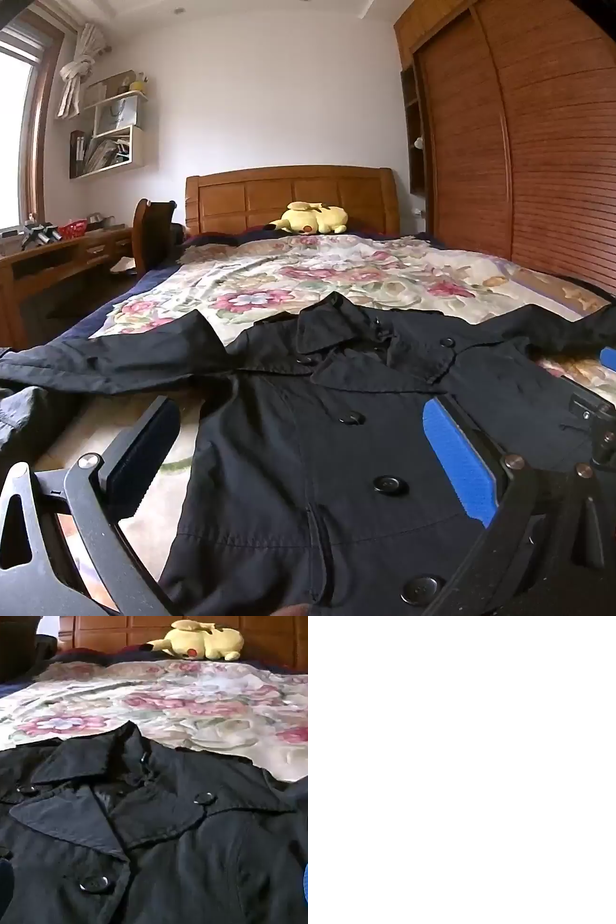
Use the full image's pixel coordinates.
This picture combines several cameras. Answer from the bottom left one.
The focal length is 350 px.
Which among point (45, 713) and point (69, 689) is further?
point (69, 689)

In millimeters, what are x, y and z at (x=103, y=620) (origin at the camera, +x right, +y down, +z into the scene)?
(-285, -826, 1789)

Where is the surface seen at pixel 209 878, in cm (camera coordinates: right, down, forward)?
(4.2, 8.2, 25.3)

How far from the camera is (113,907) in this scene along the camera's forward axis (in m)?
0.224

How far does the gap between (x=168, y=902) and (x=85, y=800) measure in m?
0.189

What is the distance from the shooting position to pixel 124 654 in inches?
62.46

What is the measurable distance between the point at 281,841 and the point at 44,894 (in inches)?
7.64

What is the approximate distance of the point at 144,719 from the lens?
769 millimetres

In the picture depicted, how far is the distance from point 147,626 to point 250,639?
56.1 cm

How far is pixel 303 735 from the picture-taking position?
2.060 ft

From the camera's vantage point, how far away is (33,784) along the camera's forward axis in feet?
1.373

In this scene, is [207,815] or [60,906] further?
[207,815]

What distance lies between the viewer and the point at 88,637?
1815 mm

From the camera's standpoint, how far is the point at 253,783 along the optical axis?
37.5 cm

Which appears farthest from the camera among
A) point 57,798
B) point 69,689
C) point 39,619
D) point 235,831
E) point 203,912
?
point 39,619

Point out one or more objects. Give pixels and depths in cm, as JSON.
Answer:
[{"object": "coat", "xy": [162, 826], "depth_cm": 33.4}]

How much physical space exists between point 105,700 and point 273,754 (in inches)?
22.62

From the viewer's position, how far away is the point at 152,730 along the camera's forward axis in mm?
666
